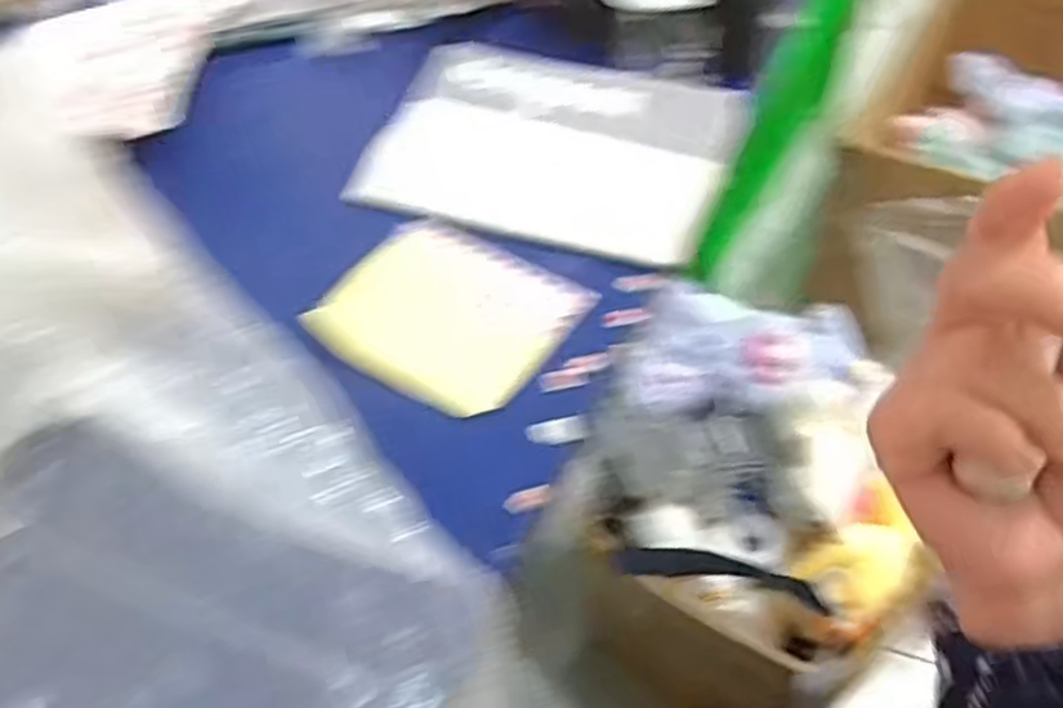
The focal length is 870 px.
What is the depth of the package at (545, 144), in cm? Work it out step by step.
Opposite edges: (389, 119), (719, 186)
Actual size ≈ 20.8 cm
Size in pixels = √((719 - 389)² + (186 - 119)²) = 337 px
Distance from the camera = focal length · actual size / size in pixels = 870 · 20.8 / 337 = 53.7 cm
